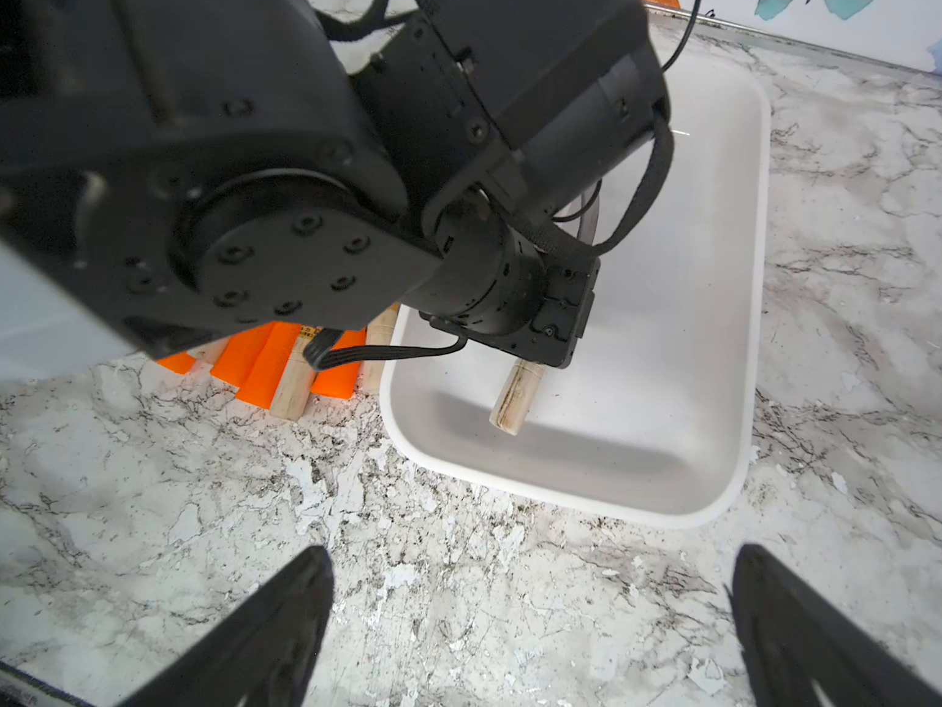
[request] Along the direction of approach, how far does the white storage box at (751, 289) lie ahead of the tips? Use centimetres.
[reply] 21.2 centimetres ahead.
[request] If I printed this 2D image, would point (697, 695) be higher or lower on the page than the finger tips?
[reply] Point (697, 695) is lower in the 2D image.
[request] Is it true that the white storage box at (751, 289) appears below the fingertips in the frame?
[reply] No.
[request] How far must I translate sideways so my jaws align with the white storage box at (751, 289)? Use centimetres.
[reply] Should be 16.0 centimetres to the right.
